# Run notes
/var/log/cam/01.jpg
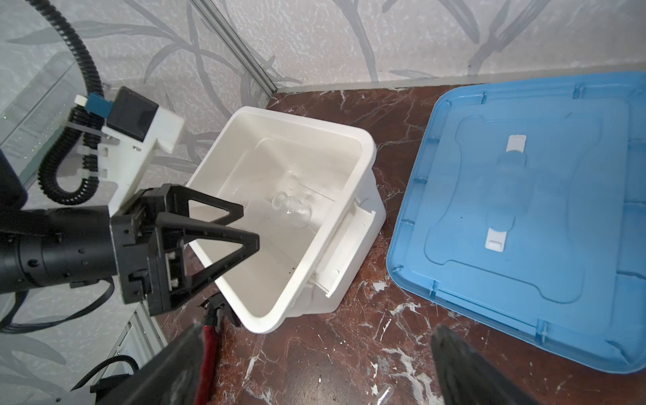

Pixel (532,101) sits 0.34 m from the camera.
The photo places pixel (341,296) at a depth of 0.35 m.
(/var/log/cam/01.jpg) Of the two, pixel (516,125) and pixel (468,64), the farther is pixel (468,64).
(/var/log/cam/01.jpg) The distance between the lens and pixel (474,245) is 0.30 m.
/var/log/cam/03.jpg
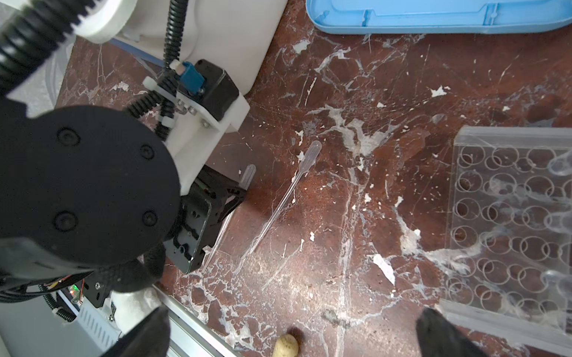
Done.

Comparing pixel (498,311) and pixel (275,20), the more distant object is pixel (275,20).
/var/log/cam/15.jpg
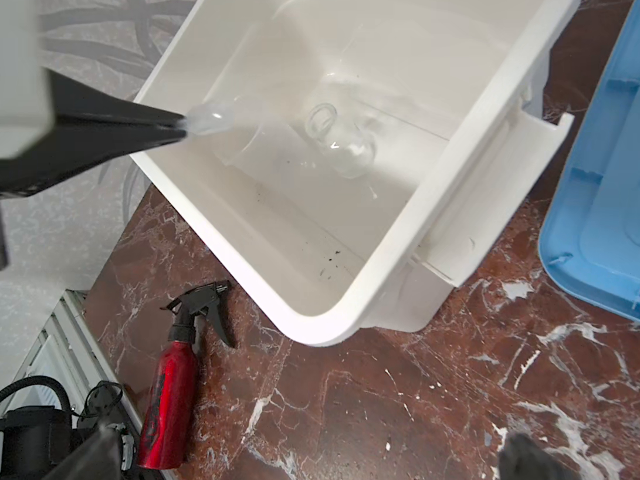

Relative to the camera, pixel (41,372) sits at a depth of 0.64 m.
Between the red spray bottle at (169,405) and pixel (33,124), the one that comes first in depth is pixel (33,124).
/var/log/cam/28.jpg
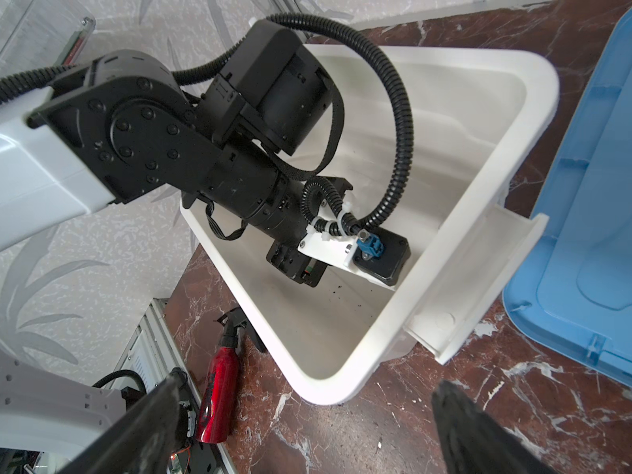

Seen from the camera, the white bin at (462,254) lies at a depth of 0.16 m.
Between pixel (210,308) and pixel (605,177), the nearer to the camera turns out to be pixel (605,177).
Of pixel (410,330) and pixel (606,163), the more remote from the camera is pixel (606,163).
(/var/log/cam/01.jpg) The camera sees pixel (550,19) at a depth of 0.32 m.
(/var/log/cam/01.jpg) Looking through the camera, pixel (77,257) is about 0.17 m away.
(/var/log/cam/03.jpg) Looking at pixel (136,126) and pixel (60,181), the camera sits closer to pixel (60,181).
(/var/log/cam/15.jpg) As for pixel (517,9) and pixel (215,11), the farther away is pixel (215,11).
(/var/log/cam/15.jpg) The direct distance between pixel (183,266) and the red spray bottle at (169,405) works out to 0.18 m.
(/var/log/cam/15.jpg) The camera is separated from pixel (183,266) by 0.54 m.
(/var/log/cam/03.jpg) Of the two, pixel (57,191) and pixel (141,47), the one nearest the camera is pixel (57,191).
